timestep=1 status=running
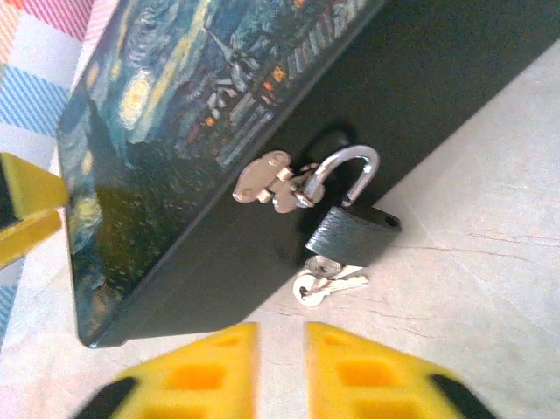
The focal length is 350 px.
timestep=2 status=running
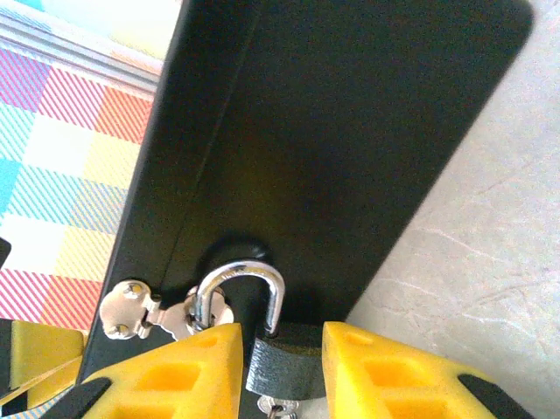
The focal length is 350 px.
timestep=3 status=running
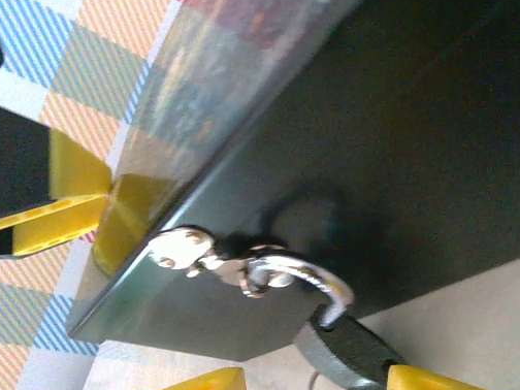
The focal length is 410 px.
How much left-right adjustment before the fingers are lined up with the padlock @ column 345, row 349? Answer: 0.9 cm to the right
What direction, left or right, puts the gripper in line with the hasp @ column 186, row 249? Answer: left
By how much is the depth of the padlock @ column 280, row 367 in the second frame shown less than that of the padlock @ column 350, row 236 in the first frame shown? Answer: 2.5 cm
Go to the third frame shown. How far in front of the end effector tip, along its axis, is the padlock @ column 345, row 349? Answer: 2.1 cm
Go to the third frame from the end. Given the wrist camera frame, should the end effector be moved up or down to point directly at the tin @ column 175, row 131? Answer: up
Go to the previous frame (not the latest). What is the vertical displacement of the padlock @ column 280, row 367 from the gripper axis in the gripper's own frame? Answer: 2.5 cm down
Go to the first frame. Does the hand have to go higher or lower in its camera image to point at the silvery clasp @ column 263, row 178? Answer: up
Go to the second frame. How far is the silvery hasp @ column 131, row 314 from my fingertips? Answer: 4.5 cm
